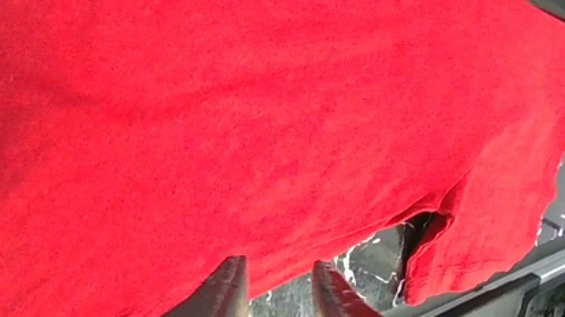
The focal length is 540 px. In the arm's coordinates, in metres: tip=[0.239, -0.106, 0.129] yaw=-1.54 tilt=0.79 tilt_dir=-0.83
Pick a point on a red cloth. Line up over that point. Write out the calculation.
Red cloth: at (124, 78)
Going straight down, the gripper lands at: (118, 162)
Gap right in the image ≈ 0.006 m
Gap up in the image ≈ 0.036 m
Image right, in the arm's axes = (cos(yaw), sin(yaw)) = (cos(-1.54), sin(-1.54)) = (0.031, -1.000)
Image up, in the arm's axes = (-sin(yaw), cos(yaw)) = (1.000, 0.031)
Move = gap right * image right + gap up * image up = 0.006 * (0.031, -1.000) + 0.036 * (1.000, 0.031) = (0.036, -0.005) m
Target = tip + move = (0.239, -0.106) + (0.036, -0.005) = (0.275, -0.111) m
Distance to move = sqrt(0.036^2 + (-0.005)^2) = 0.036 m
Already lined up (within 0.02 m)? 0.036 >= 0.02, so no
